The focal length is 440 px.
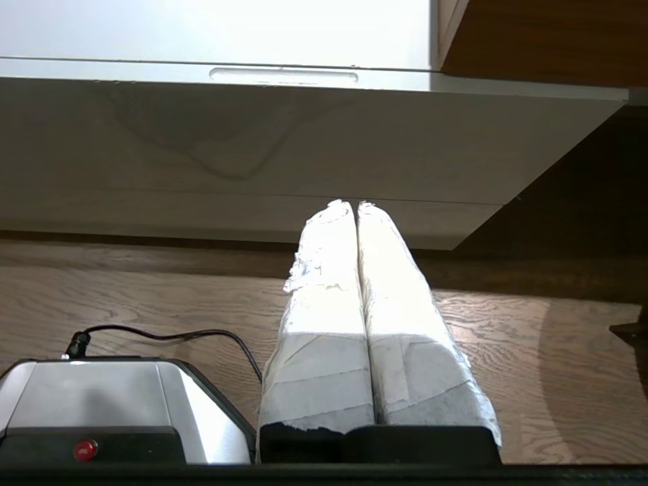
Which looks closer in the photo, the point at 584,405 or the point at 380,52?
the point at 380,52

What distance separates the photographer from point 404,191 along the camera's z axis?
564mm

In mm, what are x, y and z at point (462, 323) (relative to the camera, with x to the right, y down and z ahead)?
(282, 164, 890)

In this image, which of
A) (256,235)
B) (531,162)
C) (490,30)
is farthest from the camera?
(256,235)

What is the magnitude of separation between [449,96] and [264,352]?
655 mm

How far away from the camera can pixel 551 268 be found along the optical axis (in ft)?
3.030

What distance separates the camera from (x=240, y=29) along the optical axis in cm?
36.9

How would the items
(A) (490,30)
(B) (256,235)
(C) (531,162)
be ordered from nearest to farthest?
1. (A) (490,30)
2. (C) (531,162)
3. (B) (256,235)

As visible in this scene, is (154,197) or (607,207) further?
(607,207)

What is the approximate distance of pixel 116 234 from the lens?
2.782 feet

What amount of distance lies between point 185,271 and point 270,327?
0.723 feet

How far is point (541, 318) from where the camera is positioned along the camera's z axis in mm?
897

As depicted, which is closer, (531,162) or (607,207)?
(531,162)

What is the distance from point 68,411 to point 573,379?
908 millimetres

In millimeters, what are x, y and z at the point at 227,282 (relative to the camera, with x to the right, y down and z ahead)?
(-204, 83, 918)

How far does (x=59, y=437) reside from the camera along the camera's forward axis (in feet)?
1.977

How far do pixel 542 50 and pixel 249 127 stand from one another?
0.256 metres

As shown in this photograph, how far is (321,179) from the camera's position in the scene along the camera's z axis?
1.760 feet

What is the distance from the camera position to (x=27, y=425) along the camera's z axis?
1.992 ft

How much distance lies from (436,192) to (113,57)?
38.7 centimetres

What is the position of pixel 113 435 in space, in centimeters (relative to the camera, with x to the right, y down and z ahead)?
(-29.6, 27.0, 60.2)

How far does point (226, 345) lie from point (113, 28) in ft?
2.126

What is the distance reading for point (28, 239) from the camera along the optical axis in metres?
0.938
